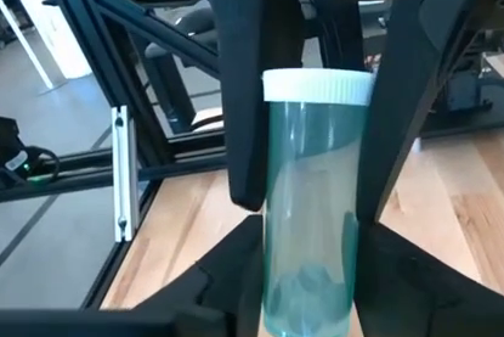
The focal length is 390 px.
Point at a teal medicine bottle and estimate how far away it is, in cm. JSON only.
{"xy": [311, 211], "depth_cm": 8.4}
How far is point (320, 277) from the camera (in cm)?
8.6
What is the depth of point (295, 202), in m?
0.084
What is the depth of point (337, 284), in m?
0.087
